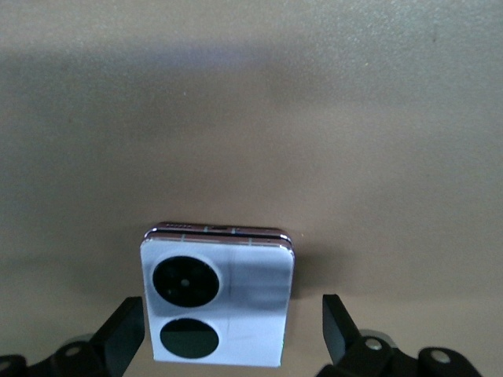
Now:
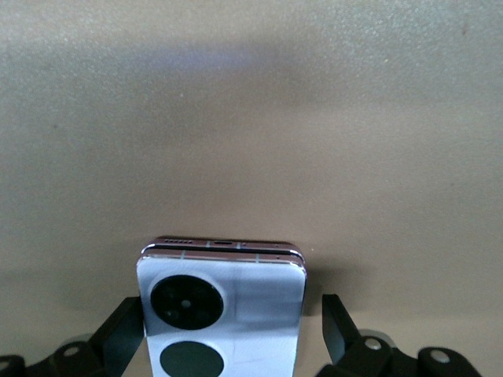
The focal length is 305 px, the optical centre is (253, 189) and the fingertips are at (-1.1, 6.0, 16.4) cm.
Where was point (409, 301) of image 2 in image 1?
[393, 284]
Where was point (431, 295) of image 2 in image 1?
[413, 279]
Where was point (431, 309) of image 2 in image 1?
[414, 293]
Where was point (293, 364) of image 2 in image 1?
[282, 342]
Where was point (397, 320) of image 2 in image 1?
[382, 303]
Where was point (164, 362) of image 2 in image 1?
[164, 338]
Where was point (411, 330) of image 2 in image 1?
[396, 313]
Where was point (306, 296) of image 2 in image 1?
[295, 278]
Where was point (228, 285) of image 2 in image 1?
[223, 266]
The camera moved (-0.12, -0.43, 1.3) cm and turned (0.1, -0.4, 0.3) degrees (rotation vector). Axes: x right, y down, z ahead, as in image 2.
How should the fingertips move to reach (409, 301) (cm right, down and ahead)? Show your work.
Match in image 1: (393, 284)
Lens distortion: small
Corrected for the turn = (393, 284) rotated by (-0.1, 0.4, -0.3) degrees = (396, 284)
Shift in y = 284 - 301 = -17 px
Pixels from centre = 284 - 189 = 95 px
Depth = (focal length * move down - pixels from centre * move ahead) / shift = (305 * (-0.43) - 95 * 1.3) / (-17) = (-131.15 - 123.5) / (-17) = -254.65 / (-17) = 15.0 cm
Right of the camera = (x - centre x) * depth / focal length = (409 - 253) * 15.0 / 305 = 7.7 cm
Down from the camera = (y - centre y) * depth / focal length = (301 - 189) * 15.0 / 305 = 5.5 cm
From the fingertips = (right, down, depth) - fingertips = (7.7, 5.5, 15.0) - (-1.1, 6.0, 16.4) = (8.8, -0.5, -1.4) cm
Would the fingertips close on that exact spot? no
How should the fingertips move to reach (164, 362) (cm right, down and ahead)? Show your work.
Match in image 1: (164, 338)
Lens distortion: small
Corrected for the turn = (164, 338) rotated by (-0.1, 0.4, -0.3) degrees = (167, 339)
Shift in y = 339 - 362 = -23 px
Pixels from centre = 339 - 189 = 150 px
Depth = (focal length * move down - pixels from centre * move ahead) / shift = (305 * (-0.43) - 150 * 1.3) / (-23) = (-131.15 - 195) / (-23) = -326.15 / (-23) = 14.2 cm
Right of the camera = (x - centre x) * depth / focal length = (164 - 253) * 14.2 / 305 = -4.1 cm
Down from the camera = (y - centre y) * depth / focal length = (362 - 189) * 14.2 / 305 = 8.1 cm
From the fingertips = (right, down, depth) - fingertips = (-4.1, 8.1, 14.2) - (-1.1, 6.0, 16.4) = (-3.0, 2.1, -2.2) cm
Would the fingertips close on that exact spot? no
